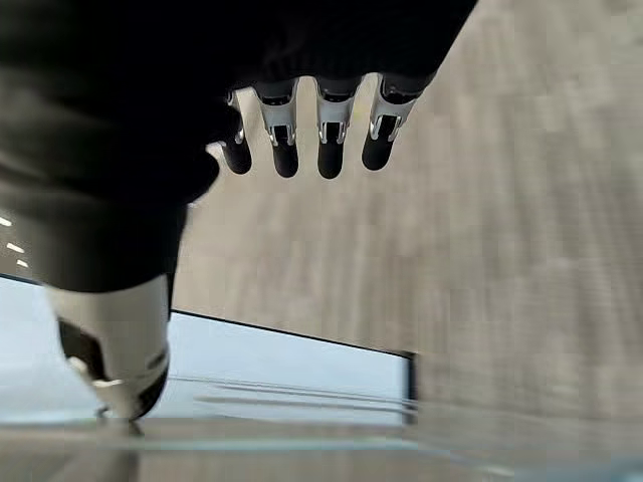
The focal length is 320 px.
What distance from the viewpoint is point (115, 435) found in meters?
0.16

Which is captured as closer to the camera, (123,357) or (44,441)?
(123,357)

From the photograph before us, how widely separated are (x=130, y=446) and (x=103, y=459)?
0.214ft

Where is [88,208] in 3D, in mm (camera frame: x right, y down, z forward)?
(-32, -7, 46)

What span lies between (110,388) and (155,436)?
148mm

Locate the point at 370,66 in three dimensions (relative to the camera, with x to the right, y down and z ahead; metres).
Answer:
(0.018, -0.054, 0.090)

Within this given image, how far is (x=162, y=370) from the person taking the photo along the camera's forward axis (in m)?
0.08

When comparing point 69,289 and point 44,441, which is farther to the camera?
point 44,441

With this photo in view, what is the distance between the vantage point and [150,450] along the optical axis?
17.5cm

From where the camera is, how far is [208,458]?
18.0 cm

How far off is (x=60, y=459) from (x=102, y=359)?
0.298 feet

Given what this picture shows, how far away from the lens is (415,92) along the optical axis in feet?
0.38

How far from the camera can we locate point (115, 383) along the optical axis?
0.07 meters

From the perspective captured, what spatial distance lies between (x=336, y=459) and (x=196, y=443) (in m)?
0.09

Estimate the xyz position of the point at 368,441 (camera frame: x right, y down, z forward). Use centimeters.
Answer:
(4.7, 14.1, 24.1)

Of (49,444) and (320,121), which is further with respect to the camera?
(320,121)

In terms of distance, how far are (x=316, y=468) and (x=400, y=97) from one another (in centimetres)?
20.9

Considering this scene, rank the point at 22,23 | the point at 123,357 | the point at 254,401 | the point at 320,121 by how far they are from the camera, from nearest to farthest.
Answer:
the point at 22,23
the point at 123,357
the point at 320,121
the point at 254,401

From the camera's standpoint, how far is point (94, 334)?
60 millimetres

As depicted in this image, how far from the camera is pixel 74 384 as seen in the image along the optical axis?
217 millimetres

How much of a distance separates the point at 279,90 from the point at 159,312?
0.11 meters

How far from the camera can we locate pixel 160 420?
0.20 metres

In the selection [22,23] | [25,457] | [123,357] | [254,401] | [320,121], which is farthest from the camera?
[254,401]
